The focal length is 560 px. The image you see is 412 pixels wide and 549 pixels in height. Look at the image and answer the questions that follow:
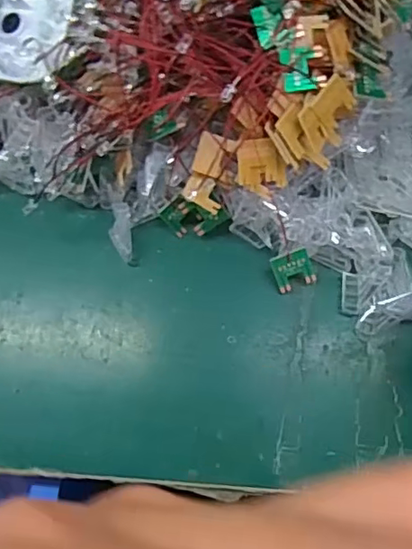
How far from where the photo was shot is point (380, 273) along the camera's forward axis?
0.36m

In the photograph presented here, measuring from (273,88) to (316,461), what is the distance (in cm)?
22.7

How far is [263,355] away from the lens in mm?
361

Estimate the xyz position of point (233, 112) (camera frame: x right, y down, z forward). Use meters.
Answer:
(0.016, -0.092, 0.328)

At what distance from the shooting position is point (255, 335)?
36.5 cm

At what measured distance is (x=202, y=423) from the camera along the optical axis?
352mm

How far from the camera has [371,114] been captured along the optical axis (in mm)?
364

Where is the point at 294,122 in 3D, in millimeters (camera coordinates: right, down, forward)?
(52, -88, 332)

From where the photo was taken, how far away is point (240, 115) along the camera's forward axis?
329 millimetres

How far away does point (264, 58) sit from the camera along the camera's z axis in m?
0.32

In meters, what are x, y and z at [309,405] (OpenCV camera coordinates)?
(0.066, 0.084, 0.351)

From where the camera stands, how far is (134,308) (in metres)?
0.37

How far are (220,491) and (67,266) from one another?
0.18m

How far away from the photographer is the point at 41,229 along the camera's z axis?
386mm

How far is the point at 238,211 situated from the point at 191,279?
5.5 cm

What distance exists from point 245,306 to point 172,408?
0.08m

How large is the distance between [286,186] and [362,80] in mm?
77

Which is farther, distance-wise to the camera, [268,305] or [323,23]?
[268,305]

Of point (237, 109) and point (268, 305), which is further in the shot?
point (268, 305)

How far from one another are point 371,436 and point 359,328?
0.228 ft
